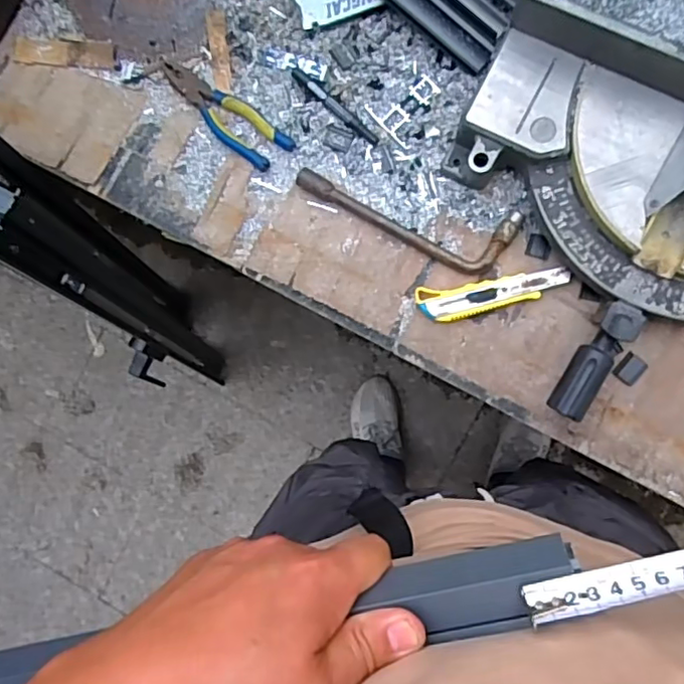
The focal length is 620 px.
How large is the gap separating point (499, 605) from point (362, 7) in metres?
0.689

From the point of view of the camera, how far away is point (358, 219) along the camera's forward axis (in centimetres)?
72.8

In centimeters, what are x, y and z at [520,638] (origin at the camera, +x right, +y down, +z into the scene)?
(8.1, 13.4, 28.0)

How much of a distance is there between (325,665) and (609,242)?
519mm

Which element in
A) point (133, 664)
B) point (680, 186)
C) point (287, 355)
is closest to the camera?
point (133, 664)

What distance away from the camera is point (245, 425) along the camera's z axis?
1.448m

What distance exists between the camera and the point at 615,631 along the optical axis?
11.00 inches

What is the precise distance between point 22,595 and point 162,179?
4.093 ft

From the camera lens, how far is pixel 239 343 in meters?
1.449

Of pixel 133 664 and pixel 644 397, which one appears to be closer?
pixel 133 664

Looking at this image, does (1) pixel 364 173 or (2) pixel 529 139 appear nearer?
(2) pixel 529 139

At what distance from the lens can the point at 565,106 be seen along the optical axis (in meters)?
0.621

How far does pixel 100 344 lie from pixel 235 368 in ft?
1.121

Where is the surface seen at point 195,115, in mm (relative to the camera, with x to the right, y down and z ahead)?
(-181, -281, 763)

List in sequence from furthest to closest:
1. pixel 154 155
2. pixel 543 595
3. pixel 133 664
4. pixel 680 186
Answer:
1. pixel 154 155
2. pixel 680 186
3. pixel 543 595
4. pixel 133 664

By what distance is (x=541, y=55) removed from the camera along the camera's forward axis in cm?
62.4

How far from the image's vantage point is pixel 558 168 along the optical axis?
64.2 centimetres

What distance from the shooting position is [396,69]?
73.0 cm

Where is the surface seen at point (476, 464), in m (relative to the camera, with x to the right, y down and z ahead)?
(0.300, 0.273, 1.375)

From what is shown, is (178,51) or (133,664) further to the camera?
(178,51)

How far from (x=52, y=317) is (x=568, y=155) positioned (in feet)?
4.201

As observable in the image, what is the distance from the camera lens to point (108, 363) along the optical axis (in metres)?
1.496

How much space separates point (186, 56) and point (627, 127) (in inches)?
20.56
